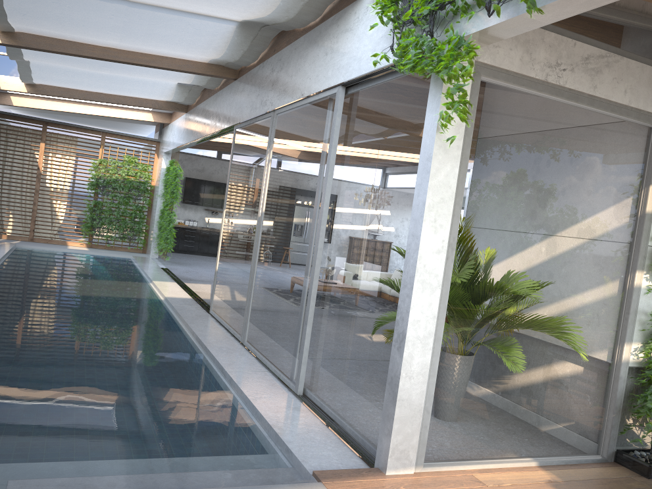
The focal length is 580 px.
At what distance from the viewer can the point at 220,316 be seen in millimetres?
7891

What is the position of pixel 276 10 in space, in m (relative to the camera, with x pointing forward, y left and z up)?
(5.65, 0.48, 2.26)

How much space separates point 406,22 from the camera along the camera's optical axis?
3838mm

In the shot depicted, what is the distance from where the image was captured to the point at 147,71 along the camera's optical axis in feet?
29.7

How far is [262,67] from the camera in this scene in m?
7.35

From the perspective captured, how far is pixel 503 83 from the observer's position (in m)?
3.80

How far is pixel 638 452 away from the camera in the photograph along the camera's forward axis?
4.46 meters

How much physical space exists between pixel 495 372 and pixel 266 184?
3577 mm

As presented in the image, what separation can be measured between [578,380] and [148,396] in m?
3.36

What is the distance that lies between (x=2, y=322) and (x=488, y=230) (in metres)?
5.44

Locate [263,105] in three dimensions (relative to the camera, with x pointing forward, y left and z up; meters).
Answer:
(7.10, 0.76, 1.69)

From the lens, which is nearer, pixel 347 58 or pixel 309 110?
pixel 347 58

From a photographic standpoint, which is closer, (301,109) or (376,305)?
(376,305)

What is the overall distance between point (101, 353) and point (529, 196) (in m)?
4.31

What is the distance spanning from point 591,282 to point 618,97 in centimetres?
134

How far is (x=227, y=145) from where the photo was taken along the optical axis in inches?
647

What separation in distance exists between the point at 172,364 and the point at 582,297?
12.4 ft

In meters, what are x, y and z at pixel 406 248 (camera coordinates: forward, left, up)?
(3.75, -0.52, -0.03)

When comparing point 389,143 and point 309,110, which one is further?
point 309,110

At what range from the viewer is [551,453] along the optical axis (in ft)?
14.1

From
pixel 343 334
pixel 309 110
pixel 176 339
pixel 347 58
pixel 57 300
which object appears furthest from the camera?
pixel 57 300

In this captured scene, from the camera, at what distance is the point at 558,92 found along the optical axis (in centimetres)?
395

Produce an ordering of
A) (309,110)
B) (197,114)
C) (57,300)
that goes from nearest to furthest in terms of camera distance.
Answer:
1. (309,110)
2. (57,300)
3. (197,114)
